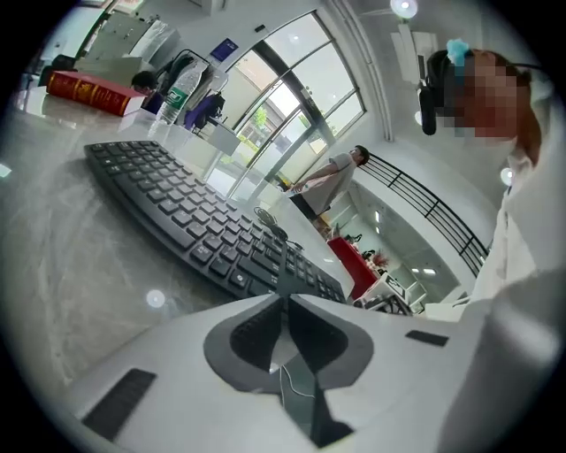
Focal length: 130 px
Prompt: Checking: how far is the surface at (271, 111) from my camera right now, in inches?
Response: 98.7

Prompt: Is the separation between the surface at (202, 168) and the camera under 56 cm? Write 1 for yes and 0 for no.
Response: 1

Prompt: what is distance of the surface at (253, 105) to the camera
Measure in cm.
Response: 225.3

